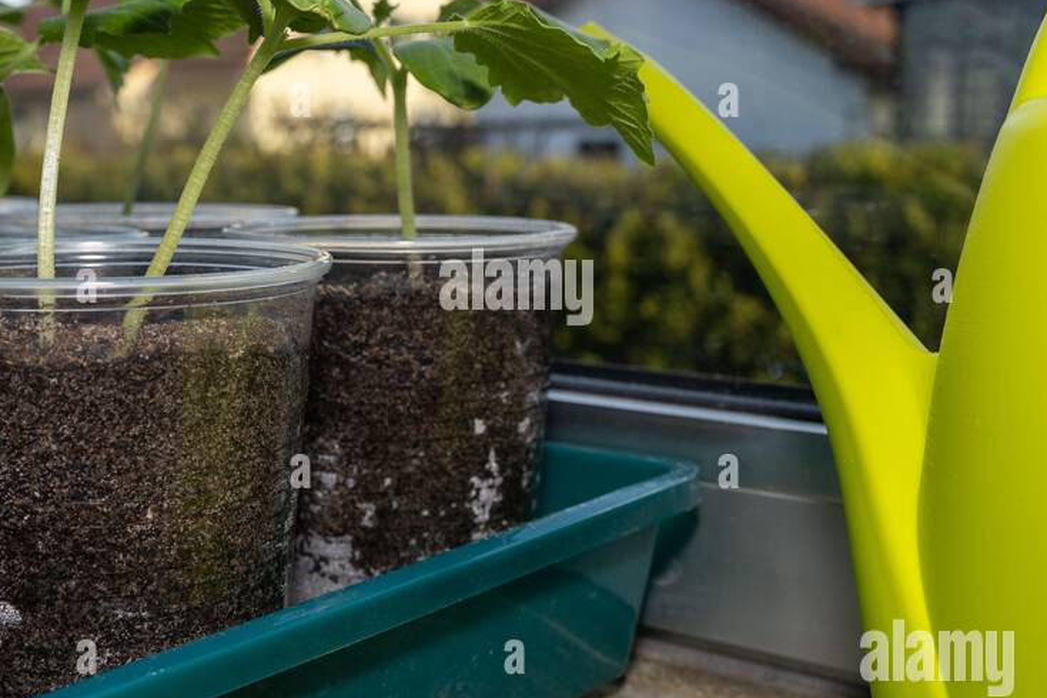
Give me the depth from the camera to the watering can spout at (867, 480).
0.353 m
